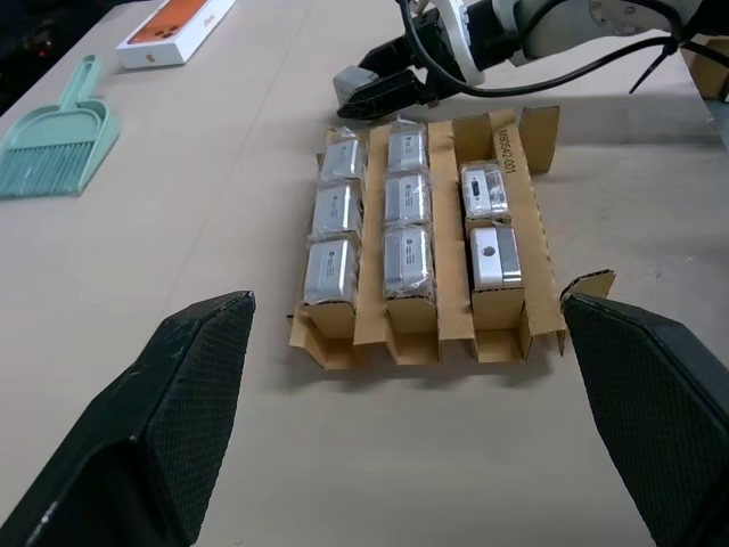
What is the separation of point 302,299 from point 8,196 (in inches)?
14.56

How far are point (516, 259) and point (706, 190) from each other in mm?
157

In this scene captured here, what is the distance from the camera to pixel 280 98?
446mm

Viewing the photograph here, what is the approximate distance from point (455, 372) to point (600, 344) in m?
0.159

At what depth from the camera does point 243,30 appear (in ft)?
1.889

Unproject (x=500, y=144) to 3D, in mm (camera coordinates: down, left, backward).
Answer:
(-87, -88, -291)

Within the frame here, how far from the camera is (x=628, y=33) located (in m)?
0.290

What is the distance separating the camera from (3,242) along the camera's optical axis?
0.386 m

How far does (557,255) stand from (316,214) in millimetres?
150

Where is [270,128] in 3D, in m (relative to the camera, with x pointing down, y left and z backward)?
(-0.140, 0.089, -0.415)

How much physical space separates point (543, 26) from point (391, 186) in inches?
6.31

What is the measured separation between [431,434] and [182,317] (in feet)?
0.562

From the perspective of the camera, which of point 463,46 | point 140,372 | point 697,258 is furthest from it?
point 463,46

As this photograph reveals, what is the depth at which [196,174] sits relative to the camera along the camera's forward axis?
0.394 metres

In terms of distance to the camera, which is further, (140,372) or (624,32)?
(624,32)

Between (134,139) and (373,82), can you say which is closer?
(373,82)

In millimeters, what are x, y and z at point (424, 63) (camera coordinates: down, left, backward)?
(-150, -41, -311)

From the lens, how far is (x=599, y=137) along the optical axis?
32.7cm

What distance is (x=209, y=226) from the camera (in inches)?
13.66

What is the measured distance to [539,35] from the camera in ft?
1.011

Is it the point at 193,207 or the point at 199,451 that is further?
the point at 193,207

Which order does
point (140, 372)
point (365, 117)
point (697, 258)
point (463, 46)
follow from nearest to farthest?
point (140, 372)
point (697, 258)
point (463, 46)
point (365, 117)

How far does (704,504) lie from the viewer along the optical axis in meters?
0.061
